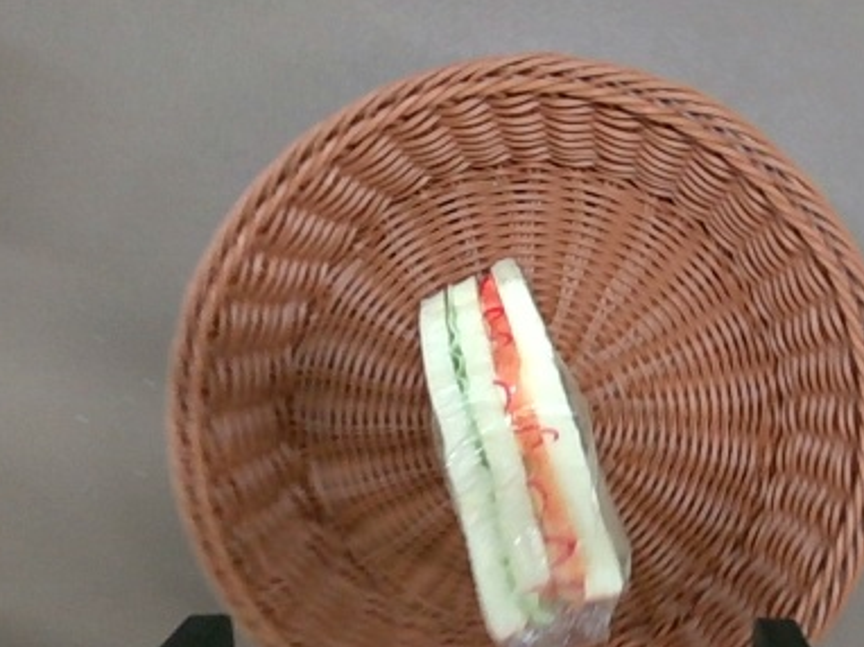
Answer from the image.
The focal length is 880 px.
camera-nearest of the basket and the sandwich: sandwich
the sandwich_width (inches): 2
